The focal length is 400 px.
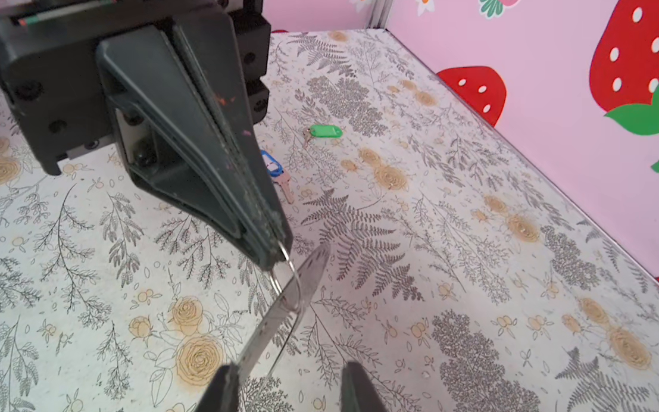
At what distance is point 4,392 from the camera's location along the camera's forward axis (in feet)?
0.927

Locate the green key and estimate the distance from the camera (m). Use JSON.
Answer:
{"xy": [327, 131], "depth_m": 0.567}

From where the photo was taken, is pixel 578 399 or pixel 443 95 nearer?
pixel 578 399

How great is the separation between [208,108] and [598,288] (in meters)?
0.525

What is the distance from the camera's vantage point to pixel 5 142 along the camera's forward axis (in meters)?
0.413

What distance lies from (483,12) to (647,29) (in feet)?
0.778

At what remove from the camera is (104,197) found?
0.405 meters

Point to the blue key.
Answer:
[273, 167]

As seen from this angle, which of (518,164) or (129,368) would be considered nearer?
(129,368)

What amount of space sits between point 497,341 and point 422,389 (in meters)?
0.101

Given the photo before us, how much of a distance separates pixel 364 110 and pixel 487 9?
27.3 centimetres

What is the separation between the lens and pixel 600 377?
43.0cm

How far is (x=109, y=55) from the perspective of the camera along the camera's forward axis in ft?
0.369

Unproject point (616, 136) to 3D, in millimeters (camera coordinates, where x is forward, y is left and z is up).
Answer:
(564, -375, 91)

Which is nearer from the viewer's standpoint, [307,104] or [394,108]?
[307,104]

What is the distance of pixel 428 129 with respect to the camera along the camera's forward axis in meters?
0.632

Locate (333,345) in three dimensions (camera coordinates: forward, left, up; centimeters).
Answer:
(37.4, -0.1, -11.3)

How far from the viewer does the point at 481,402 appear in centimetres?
38.1

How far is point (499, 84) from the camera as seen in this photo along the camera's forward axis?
686mm

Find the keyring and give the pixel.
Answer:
[288, 301]
